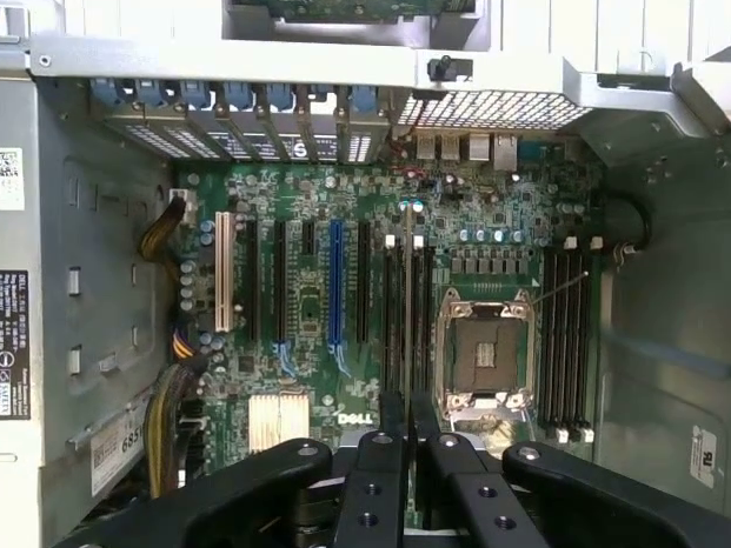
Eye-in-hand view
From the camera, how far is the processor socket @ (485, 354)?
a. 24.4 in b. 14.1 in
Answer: b
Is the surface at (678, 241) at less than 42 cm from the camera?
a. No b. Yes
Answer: b
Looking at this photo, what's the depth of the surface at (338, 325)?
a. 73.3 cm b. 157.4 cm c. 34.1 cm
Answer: c
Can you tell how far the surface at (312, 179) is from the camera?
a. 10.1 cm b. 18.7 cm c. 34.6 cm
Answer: c
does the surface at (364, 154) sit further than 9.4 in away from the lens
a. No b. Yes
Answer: b
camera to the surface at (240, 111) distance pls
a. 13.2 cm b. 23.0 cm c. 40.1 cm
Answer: b
